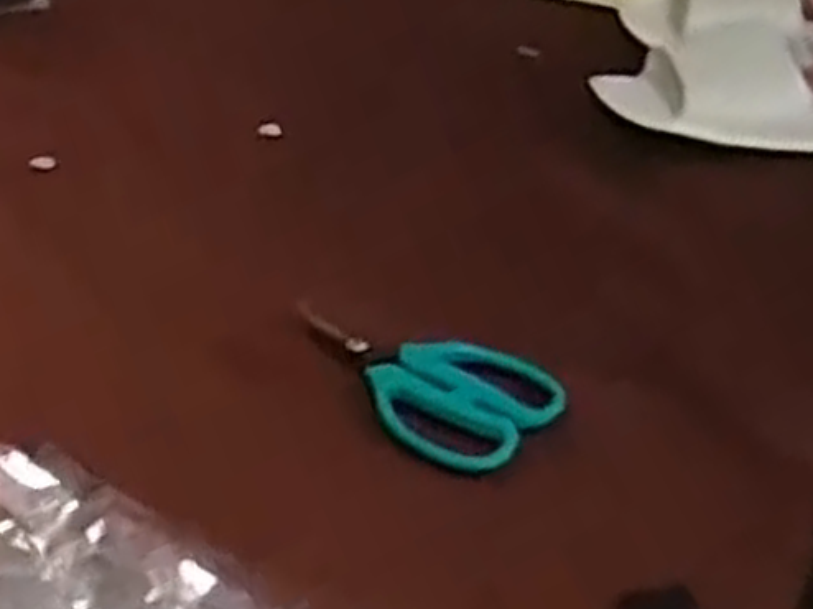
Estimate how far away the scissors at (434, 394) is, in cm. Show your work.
Opposite edges: (310, 332), (559, 382)
Physical size across the view: about 12.3 cm
Apparent size = sqrt((559 - 310)^2 + (382 - 332)^2) = 254 px
Focal length: about 1300 px
Depth = focal length * physical size / apparent size = 1300 * 12.3 / 254 = 63.0 cm
